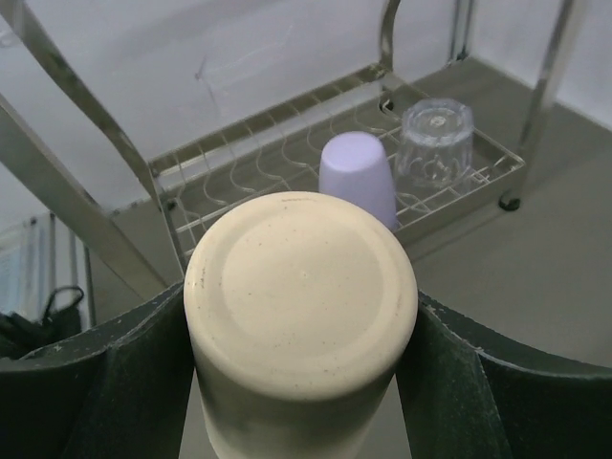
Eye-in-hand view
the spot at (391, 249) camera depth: 0.11m.
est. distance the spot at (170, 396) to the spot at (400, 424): 0.28m.
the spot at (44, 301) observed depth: 0.47m.
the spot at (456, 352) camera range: 0.08m.
